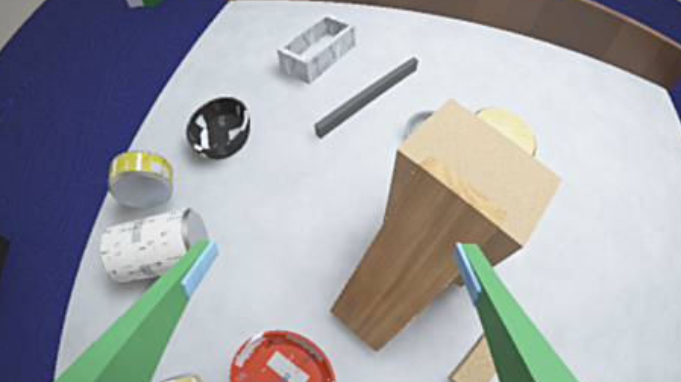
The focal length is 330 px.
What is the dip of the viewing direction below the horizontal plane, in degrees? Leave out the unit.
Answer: 64
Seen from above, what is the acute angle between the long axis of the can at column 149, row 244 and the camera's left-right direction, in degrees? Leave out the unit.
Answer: 13
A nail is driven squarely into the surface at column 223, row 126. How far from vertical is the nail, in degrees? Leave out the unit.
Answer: 0
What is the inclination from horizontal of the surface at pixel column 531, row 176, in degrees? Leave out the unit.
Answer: 0
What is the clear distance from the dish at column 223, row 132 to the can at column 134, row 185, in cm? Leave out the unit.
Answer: 3.7
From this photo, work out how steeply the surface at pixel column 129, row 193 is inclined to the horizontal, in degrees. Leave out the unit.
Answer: 90
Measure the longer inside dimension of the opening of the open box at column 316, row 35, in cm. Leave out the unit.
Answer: 10.0
